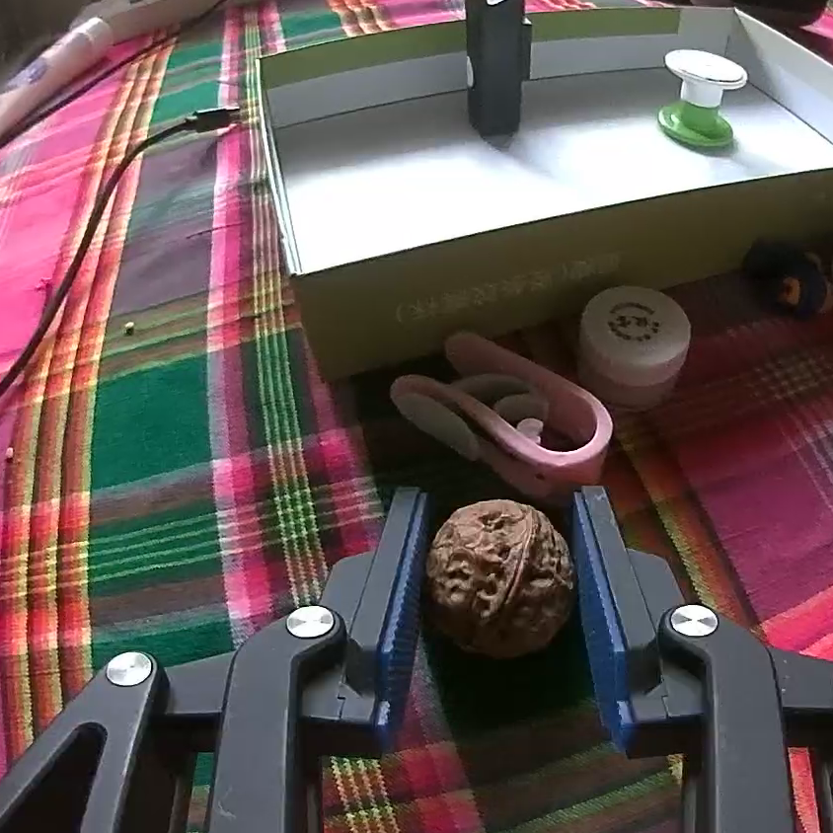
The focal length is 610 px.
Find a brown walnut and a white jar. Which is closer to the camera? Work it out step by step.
Brown walnut: at (499, 591), depth ≈ 9.9 cm
White jar: at (635, 344), depth ≈ 13.9 cm
Comparison: 9.9 < 13.9
Closer to the camera: brown walnut
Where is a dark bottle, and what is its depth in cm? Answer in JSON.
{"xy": [494, 48], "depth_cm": 20.2}
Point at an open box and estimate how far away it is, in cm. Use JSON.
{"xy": [598, 254], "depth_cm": 15.1}
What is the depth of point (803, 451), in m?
0.142
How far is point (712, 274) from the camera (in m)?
0.180
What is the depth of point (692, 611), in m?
0.078
